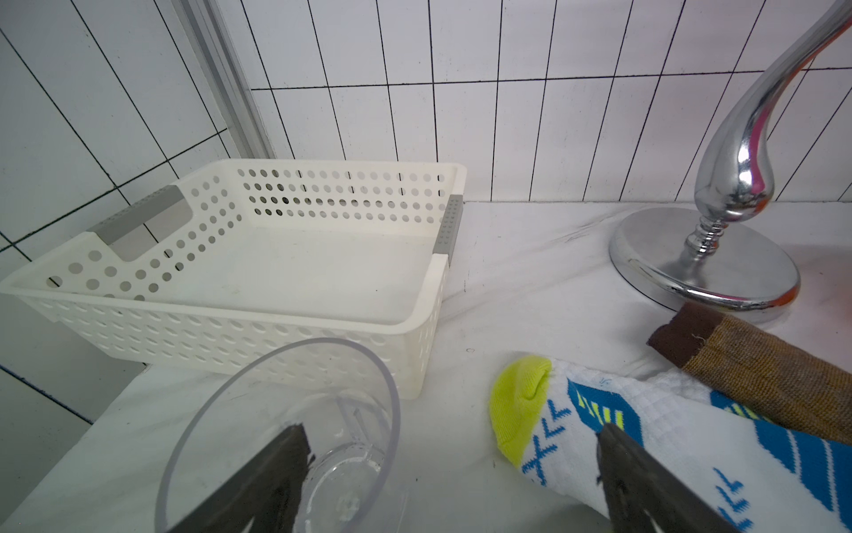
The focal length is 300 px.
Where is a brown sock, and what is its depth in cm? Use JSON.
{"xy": [759, 374], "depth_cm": 17.6}
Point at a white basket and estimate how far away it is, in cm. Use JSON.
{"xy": [231, 340], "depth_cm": 18.6}
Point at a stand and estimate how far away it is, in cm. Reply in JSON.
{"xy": [733, 185], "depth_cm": 23.6}
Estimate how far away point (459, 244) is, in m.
0.34
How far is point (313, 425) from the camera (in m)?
0.16
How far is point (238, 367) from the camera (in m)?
0.21
